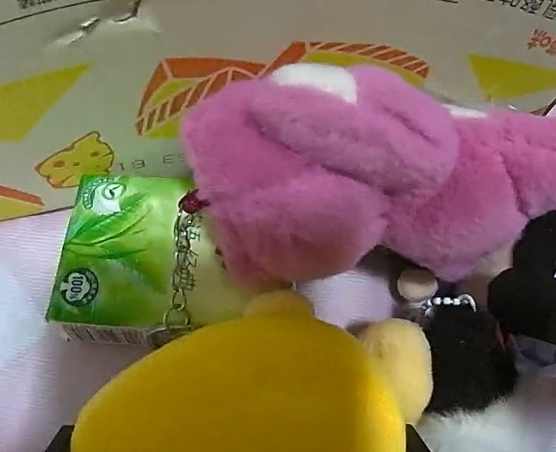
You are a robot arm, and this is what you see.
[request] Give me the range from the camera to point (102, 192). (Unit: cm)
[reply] 13.3 cm
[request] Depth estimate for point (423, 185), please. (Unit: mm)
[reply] 91 mm
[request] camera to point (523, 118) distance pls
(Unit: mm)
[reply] 99 mm
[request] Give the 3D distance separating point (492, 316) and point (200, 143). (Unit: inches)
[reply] 3.6 in
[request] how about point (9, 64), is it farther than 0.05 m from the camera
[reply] yes
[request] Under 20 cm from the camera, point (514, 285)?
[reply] yes
